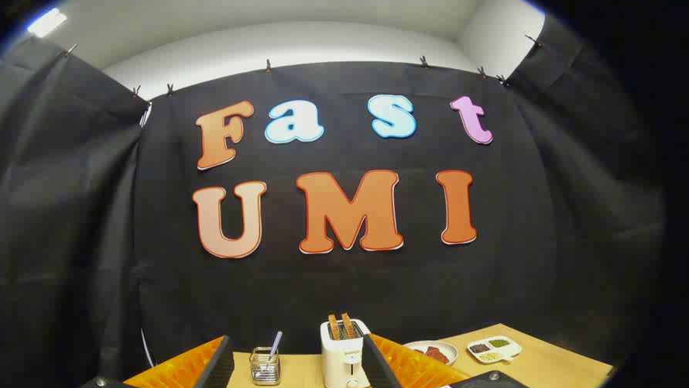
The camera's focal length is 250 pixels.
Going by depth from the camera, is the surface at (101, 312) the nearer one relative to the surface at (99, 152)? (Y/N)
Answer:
Y
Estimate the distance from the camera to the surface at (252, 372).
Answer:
41.8 cm
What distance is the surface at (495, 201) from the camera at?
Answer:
86.2 cm
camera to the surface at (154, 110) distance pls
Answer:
92.5 cm
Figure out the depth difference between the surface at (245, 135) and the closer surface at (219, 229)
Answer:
12.3 cm
